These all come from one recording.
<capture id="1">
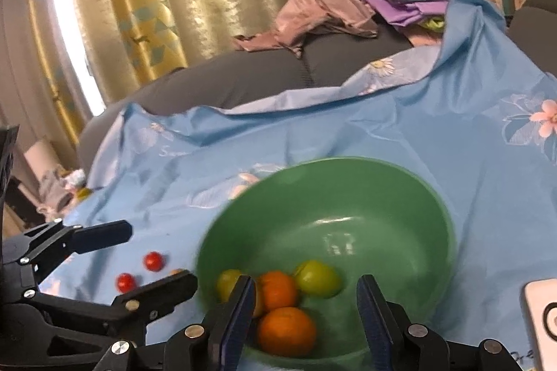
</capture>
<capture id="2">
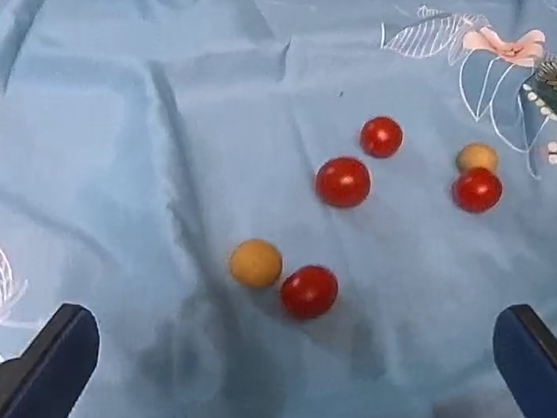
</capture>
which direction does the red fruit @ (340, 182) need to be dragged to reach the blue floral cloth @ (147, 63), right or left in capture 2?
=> left
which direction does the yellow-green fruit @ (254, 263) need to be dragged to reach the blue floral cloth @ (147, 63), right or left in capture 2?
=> left
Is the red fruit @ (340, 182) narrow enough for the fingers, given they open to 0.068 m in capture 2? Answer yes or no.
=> yes
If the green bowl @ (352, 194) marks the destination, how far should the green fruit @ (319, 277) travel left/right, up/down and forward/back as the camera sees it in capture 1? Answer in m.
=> right 0.038 m, up 0.075 m, forward 0.052 m
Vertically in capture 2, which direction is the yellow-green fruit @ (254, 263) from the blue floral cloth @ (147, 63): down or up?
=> down
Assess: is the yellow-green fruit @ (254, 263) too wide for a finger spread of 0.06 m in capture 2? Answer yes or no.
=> no
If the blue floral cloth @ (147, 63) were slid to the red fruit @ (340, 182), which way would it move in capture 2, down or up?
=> down
